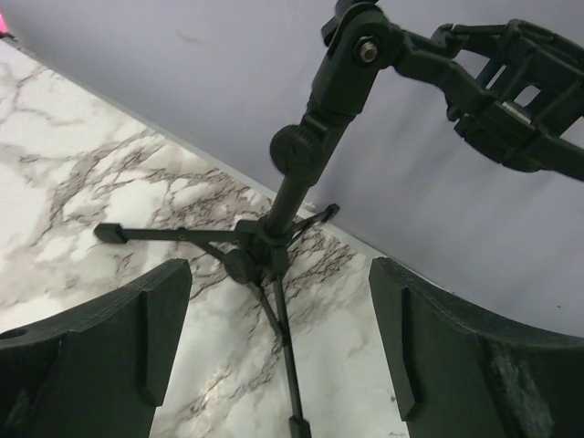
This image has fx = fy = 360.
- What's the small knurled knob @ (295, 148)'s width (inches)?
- 0.8 inches
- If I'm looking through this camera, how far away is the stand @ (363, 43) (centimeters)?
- 11.9 centimeters
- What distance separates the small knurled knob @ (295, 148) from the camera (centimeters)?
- 13.8 centimeters
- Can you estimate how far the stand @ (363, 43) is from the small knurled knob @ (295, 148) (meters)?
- 0.043 meters
